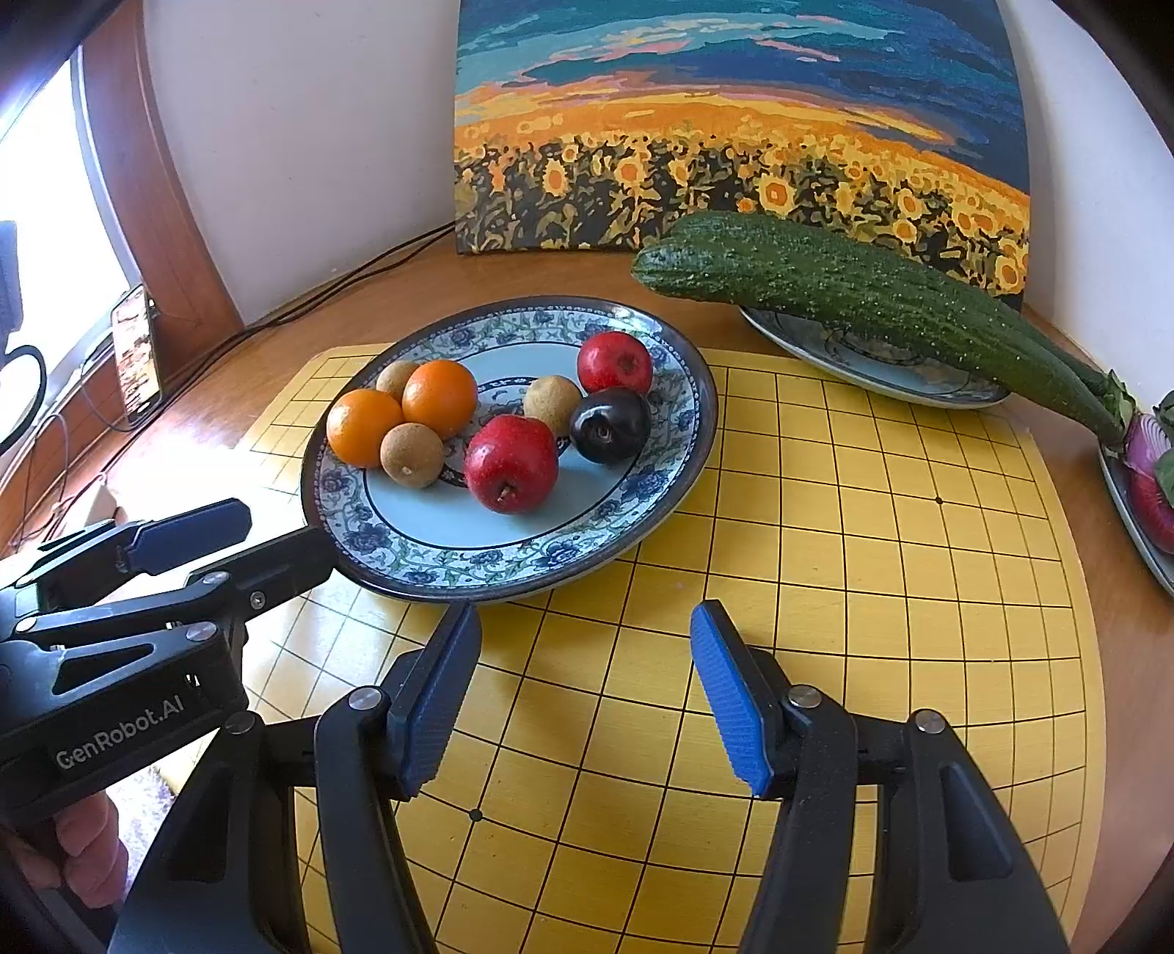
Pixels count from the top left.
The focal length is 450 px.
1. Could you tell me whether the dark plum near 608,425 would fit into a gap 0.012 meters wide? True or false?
false
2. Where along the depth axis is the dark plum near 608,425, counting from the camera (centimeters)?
14.8 centimeters, roughly.
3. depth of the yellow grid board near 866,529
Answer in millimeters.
I'd say 138 millimeters.
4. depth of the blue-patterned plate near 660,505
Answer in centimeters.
About 13.4 centimeters.
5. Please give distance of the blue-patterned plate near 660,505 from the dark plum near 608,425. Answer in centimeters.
~3.3 centimeters
